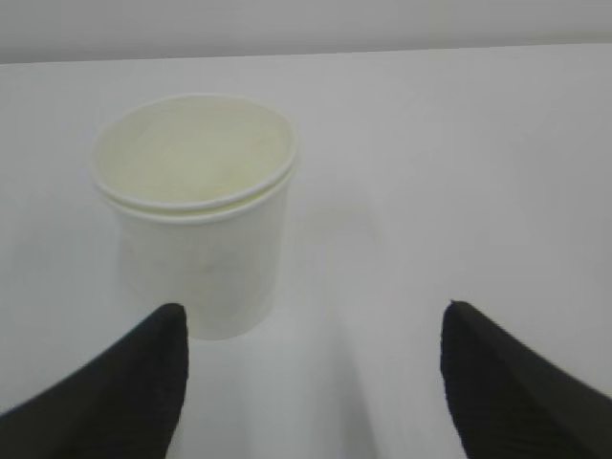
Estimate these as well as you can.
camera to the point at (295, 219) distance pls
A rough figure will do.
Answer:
26 cm
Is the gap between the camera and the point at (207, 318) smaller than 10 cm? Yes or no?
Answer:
no
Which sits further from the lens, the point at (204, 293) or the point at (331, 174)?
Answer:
the point at (331, 174)
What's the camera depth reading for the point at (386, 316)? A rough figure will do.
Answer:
21 cm
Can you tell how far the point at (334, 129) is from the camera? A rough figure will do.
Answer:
34 cm
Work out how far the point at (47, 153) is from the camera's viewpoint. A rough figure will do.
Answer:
31 cm
